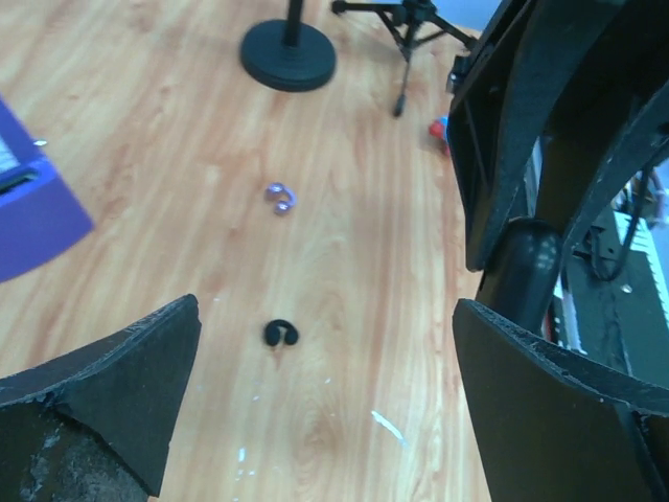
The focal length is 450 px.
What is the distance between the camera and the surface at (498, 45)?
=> Looks like 0.175 metres.
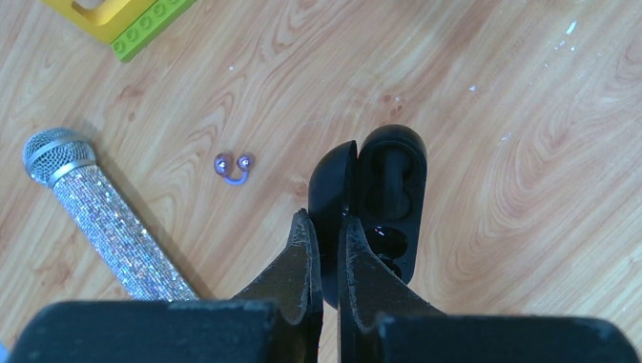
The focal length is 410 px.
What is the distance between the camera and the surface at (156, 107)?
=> Looks like 0.352 metres.
